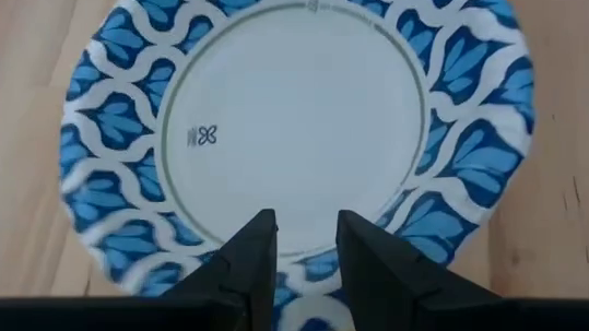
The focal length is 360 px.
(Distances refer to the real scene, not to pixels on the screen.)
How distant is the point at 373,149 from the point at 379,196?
0.024m

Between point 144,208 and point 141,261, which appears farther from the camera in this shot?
point 144,208

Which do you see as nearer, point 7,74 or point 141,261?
point 141,261

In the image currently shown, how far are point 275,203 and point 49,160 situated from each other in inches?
5.67

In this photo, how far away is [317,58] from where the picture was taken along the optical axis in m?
0.184

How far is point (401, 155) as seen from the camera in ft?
0.504

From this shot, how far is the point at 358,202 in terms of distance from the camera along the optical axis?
157 mm

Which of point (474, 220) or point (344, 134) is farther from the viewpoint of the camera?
point (344, 134)

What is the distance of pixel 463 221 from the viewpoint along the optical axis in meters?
0.108

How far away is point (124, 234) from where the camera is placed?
145 mm

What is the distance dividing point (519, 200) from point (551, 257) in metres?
0.024

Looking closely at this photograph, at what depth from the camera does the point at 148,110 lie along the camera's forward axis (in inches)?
7.27

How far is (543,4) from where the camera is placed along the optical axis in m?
0.168

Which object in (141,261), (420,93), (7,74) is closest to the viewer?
(141,261)

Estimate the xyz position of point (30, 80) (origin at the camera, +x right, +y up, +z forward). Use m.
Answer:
(-0.176, 0.057, 0.227)

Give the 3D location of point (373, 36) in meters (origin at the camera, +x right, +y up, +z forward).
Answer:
(0.039, 0.063, 0.175)

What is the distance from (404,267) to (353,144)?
0.101m

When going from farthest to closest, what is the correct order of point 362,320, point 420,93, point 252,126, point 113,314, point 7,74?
1. point 7,74
2. point 252,126
3. point 420,93
4. point 362,320
5. point 113,314

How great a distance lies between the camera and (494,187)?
110 mm

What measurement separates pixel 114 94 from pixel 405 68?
0.142 meters

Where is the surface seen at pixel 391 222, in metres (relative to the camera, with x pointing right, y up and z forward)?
(0.036, -0.021, 0.132)

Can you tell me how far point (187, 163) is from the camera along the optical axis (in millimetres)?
184

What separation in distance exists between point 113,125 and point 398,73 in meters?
0.139
